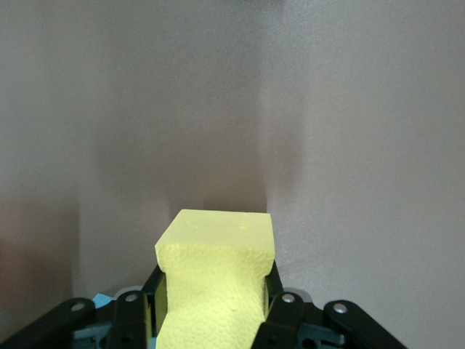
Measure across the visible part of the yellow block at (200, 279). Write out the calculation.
Physical size ≈ 4.7 cm
Edge pixels: (166, 279), (264, 279)
Apparent size = 264 - 166 = 98 px
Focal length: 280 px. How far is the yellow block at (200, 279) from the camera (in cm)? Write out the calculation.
Depth = focal length · physical size / apparent size = 280 · 4.7 / 98 = 13.4 cm
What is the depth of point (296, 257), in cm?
20.6
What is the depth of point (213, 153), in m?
0.198
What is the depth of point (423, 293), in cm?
20.5
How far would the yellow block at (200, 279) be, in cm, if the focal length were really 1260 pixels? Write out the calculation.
Depth = focal length · physical size / apparent size = 1260 · 4.7 / 98 = 60.4 cm
